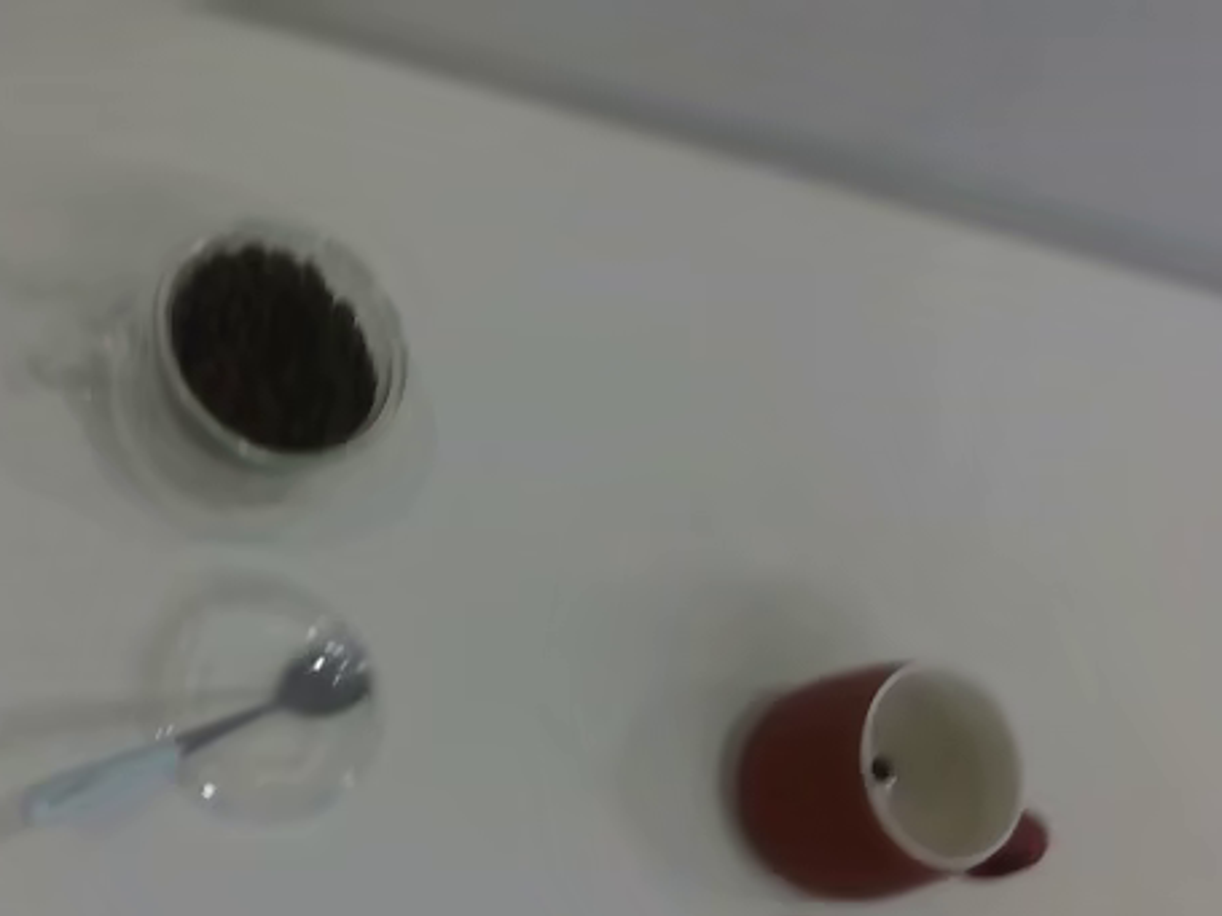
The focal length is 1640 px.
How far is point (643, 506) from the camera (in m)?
0.695
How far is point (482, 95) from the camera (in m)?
0.706
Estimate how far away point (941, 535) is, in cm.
76.9
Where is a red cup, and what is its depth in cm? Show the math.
Location: (879, 780)
Edge pixels: (734, 804), (1018, 758)
Size in pixels = √((1018 − 734)² + (804 − 758)²) = 288 px
Actual size ≈ 11.2 cm
Distance from the camera = focal length × actual size ÷ size in pixels = 1640 × 11.2 ÷ 288 = 63.8 cm
